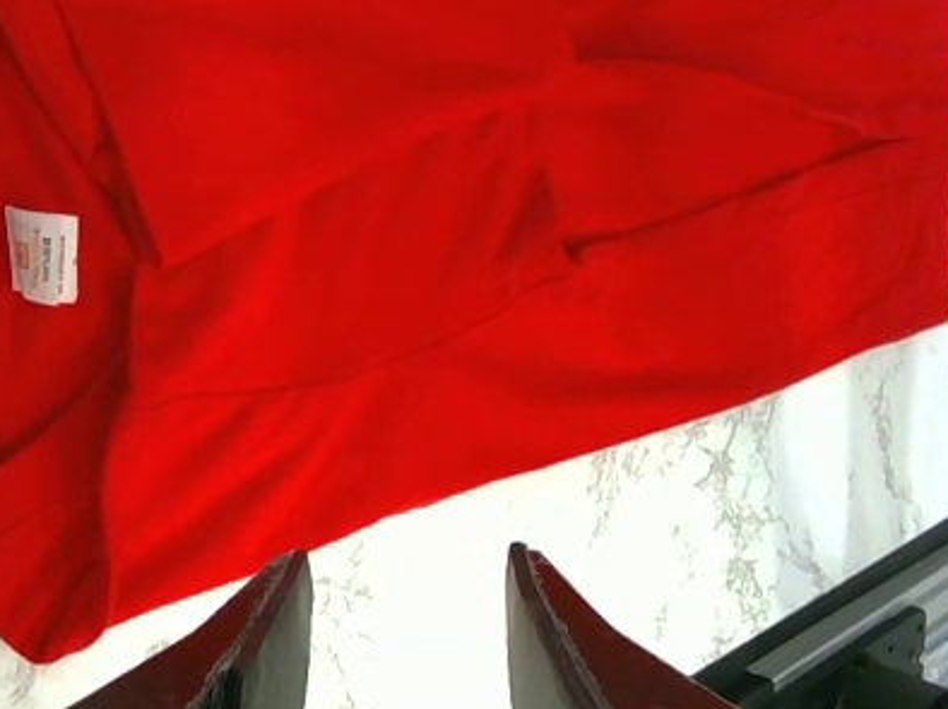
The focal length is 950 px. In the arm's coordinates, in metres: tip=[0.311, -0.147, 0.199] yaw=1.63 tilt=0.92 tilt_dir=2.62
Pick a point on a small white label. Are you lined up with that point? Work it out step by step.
Small white label: pixel (44, 239)
Going straight down, the gripper lands at: (72, 436)
Error right in the image ≈ -0.009 m
Error up in the image ≈ 0.059 m
Image right, in the arm's axes = (cos(yaw), sin(yaw)) = (cos(1.63), sin(1.63)) = (-0.059, 0.998)
Image up, in the arm's axes = (-sin(yaw), cos(yaw)) = (-0.998, -0.059)
Move = error right * image right + error up * image up = -0.009 * (-0.059, 0.998) + 0.059 * (-0.998, -0.059) = (-0.058, -0.012) m
Goal = tip + move = (0.311, -0.147) + (-0.058, -0.012) = (0.253, -0.159) m
Length of the move = sqrt((-0.058)^2 + (-0.012)^2) = 0.059 m
Lined up (within 0.02 m)? 0.059 >= 0.02, so no
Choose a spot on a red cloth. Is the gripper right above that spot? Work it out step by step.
Red cloth: pixel (472, 176)
Going straight down, the gripper lands at: (72, 436)
Error right in the image ≈ 0.160 m
Error up in the image ≈ 0.089 m
Image right, in the arm's axes = (cos(yaw), sin(yaw)) = (cos(1.63), sin(1.63)) = (-0.059, 0.998)
Image up, in the arm's axes = (-sin(yaw), cos(yaw)) = (-0.998, -0.059)
Move = error right * image right + error up * image up = 0.160 * (-0.059, 0.998) + 0.089 * (-0.998, -0.059) = (-0.098, 0.154) m
Goal = tip + move = (0.311, -0.147) + (-0.098, 0.154) = (0.213, 0.007) m
Length of the move = sqrt((-0.098)^2 + 0.154^2) = 0.183 m
Lined up (within 0.02 m)? 0.183 >= 0.02, so no
